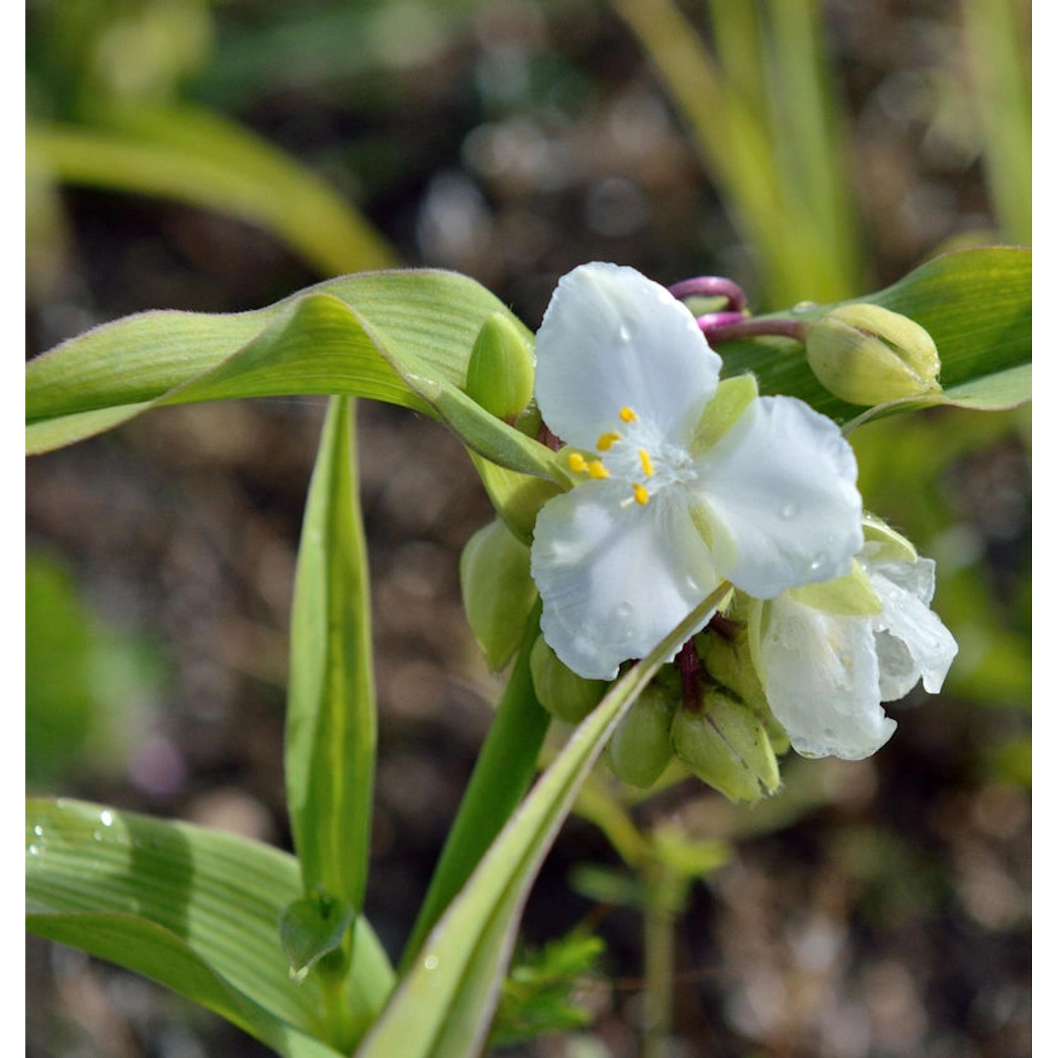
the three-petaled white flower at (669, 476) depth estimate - 0.17 meters.
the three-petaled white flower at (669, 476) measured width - 0.04 meters.
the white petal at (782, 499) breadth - 0.02 meters.
